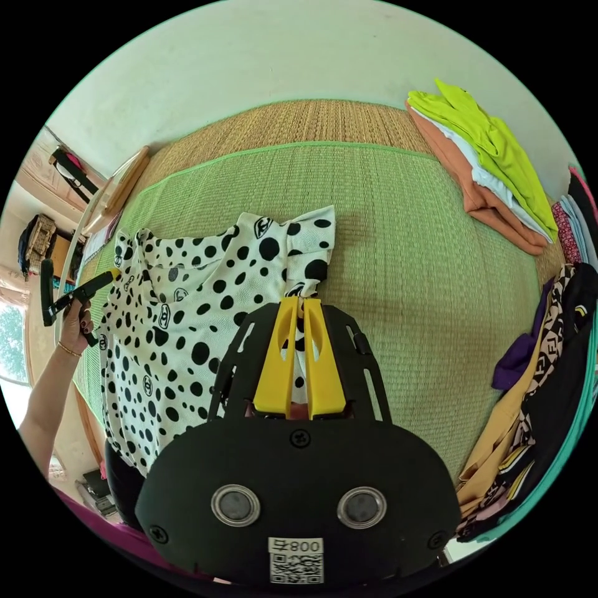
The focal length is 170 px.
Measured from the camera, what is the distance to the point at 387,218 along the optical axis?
185mm

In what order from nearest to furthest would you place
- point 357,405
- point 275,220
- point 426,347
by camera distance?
point 357,405, point 426,347, point 275,220

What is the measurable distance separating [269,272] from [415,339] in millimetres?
170

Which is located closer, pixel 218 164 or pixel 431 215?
pixel 431 215

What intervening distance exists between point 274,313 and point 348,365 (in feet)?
0.17

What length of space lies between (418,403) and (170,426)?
0.33m

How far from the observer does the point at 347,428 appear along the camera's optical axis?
0.05 metres

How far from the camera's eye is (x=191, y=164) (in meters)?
0.27

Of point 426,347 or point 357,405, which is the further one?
point 426,347

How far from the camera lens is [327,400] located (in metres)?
0.06

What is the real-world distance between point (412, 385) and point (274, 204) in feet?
0.90

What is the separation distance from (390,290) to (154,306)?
0.32 m

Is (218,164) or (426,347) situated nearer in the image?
(426,347)

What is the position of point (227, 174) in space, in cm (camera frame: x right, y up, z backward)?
(-12.9, 22.5, -24.0)

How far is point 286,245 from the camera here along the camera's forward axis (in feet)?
0.60

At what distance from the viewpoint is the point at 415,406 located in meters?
0.14

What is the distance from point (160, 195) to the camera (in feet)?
0.89

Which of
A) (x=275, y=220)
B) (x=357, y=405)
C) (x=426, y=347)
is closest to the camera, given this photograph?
(x=357, y=405)

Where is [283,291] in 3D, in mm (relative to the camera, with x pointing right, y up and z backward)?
(-18, 11, -176)

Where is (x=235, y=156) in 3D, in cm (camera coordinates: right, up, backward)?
(-12.6, 27.7, -24.7)

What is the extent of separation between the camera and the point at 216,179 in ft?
0.79

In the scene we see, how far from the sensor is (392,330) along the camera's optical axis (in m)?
0.16

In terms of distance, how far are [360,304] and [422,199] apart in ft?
0.59
